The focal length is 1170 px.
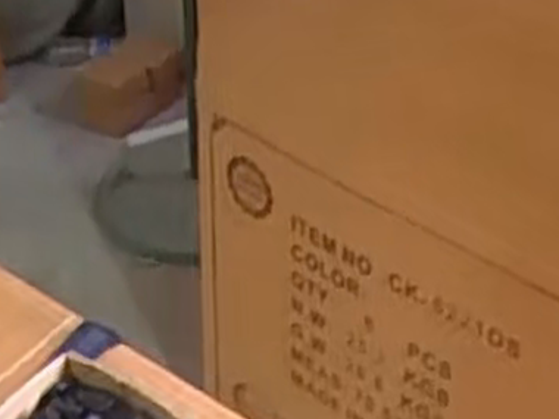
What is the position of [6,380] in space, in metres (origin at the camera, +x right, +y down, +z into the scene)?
(-0.162, 0.102, 0.680)

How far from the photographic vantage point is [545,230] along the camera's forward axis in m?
1.091

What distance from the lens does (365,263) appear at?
52.83 inches

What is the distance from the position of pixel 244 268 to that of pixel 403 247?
28.7 cm

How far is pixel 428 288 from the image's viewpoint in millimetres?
1288

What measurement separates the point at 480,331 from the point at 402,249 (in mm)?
118

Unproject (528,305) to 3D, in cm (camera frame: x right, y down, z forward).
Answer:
(24.2, 9.5, 119.8)

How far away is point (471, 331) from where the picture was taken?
128.3 centimetres

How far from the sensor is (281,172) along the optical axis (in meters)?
1.355

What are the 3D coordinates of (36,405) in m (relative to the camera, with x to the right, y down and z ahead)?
(-0.133, 0.108, 0.629)

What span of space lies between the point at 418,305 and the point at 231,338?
0.346m

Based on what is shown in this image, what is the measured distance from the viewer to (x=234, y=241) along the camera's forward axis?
1.491m

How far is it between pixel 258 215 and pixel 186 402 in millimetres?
743

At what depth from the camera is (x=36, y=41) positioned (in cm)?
235.5

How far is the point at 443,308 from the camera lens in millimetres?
1292

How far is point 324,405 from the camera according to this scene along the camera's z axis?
1.524 metres
